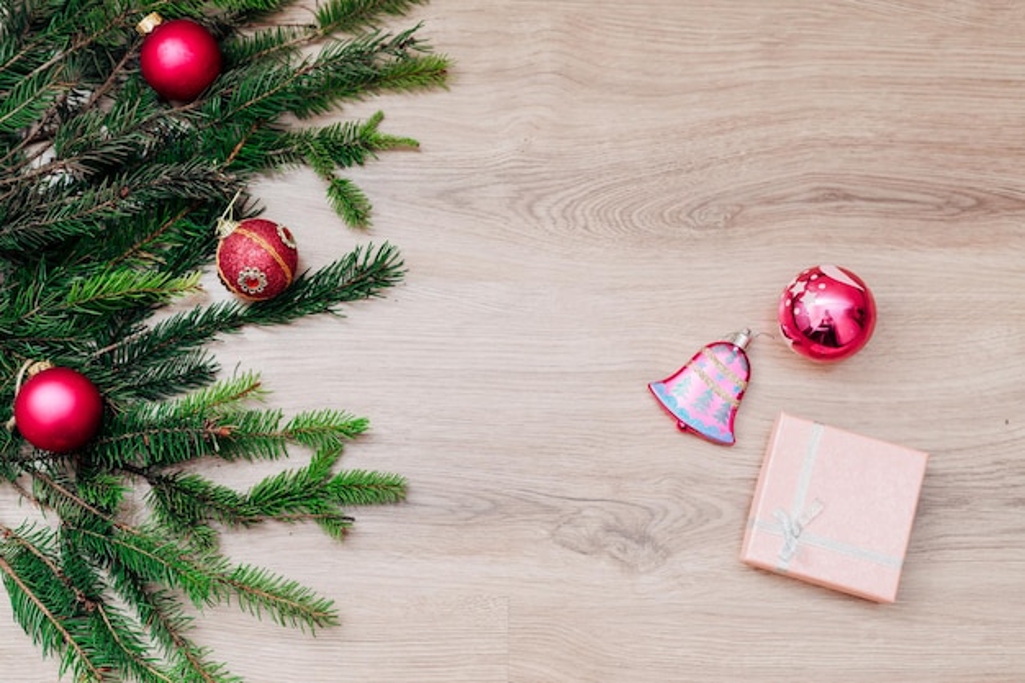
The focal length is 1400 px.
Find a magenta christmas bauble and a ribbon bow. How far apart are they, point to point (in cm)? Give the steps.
Magenta christmas bauble: pixel (827, 313), depth ≈ 80.5 cm
Ribbon bow: pixel (794, 528), depth ≈ 82.0 cm
Gap in the image plane ≈ 12.6 cm
Depth gap = 82.0 - 80.5 = 1.5 cm
Total distance = √(gap in the image plane² + depth gap²) = √(12.6² + 1.5²) = 12.7 cm
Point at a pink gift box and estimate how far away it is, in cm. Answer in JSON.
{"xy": [834, 508], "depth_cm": 82.1}
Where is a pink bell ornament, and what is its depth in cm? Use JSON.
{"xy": [709, 388], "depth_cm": 82.9}
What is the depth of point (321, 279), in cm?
82.5
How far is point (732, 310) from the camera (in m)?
0.844
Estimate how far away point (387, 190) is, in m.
0.846
